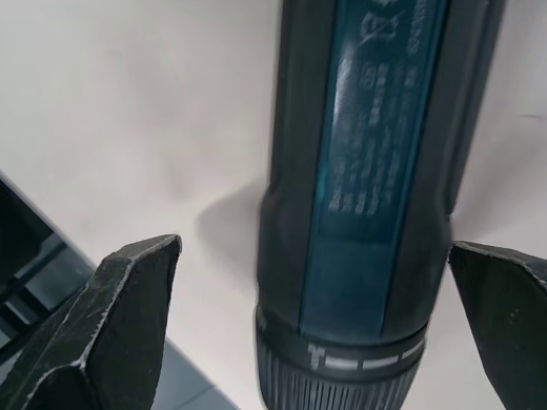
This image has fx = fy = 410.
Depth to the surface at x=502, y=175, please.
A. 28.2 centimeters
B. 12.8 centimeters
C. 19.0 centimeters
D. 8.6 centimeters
D
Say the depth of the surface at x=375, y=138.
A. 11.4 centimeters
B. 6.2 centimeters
B
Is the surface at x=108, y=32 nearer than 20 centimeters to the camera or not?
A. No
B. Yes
B
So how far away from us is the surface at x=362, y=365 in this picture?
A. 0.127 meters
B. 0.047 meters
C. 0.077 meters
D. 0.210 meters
C
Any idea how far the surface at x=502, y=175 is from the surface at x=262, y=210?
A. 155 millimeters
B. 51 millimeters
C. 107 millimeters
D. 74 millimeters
B
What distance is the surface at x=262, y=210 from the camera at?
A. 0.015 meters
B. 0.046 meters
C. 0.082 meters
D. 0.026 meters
C
